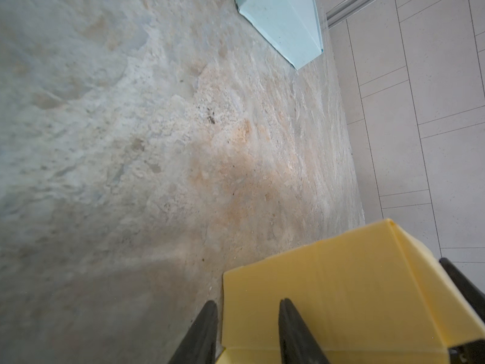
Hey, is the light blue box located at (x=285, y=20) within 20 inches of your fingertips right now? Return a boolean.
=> true
